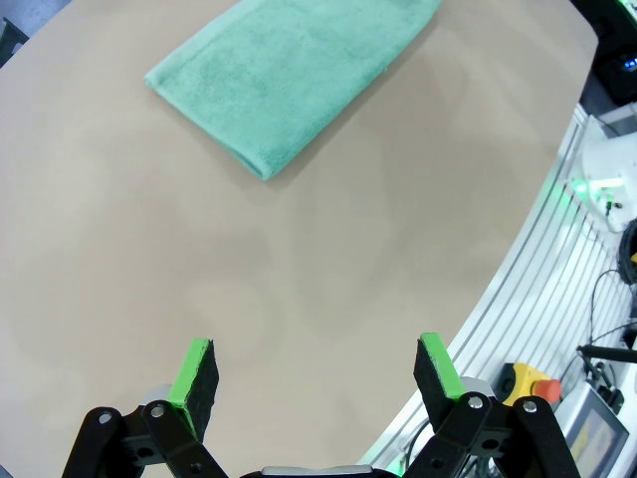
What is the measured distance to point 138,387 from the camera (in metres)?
0.282

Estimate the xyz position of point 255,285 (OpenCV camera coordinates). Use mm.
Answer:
(-55, 35, 315)

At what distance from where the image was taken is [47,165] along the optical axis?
0.275 meters

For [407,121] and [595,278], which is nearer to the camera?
[407,121]

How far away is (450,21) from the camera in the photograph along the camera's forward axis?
39.8 cm

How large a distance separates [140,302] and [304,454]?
0.689 ft

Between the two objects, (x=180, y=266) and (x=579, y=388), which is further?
(x=579, y=388)

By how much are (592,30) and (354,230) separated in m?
0.740

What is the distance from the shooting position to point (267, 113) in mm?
328

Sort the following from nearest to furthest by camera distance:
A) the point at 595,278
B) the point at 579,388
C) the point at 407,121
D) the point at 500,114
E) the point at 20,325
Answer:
the point at 20,325
the point at 407,121
the point at 500,114
the point at 579,388
the point at 595,278

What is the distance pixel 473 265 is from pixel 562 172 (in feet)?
1.414

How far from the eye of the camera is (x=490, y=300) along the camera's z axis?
529 millimetres

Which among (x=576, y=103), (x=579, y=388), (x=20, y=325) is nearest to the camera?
(x=20, y=325)

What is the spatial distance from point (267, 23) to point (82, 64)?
0.669 feet

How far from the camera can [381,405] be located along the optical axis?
0.333m

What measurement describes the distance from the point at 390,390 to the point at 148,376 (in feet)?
0.759

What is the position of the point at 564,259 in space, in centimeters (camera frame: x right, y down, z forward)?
(47.5, 2.7, 58.2)

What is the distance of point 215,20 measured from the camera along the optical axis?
1.055 feet

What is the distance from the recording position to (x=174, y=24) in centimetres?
31.3

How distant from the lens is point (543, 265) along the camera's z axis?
0.565 meters

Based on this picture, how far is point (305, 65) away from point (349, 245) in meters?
0.190

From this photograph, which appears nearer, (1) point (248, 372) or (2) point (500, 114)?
(1) point (248, 372)

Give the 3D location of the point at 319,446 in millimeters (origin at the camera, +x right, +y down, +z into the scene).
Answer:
(3, 196, 316)
